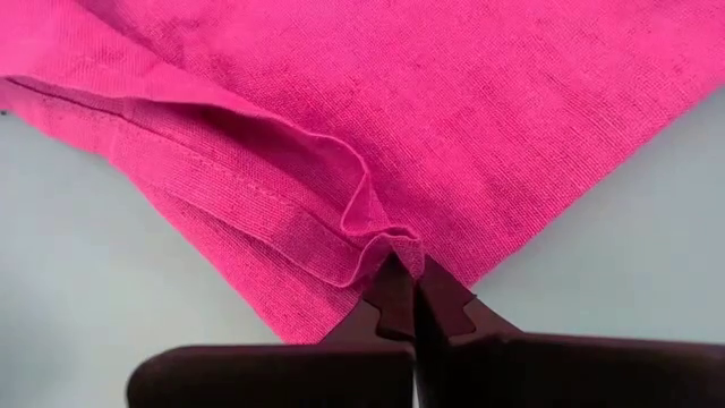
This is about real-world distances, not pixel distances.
- Distance (point (130, 302), point (62, 170)): 6 centimeters
- depth at point (130, 302): 14 centimeters
- point (476, 211) to point (148, 189) dist: 11 centimeters
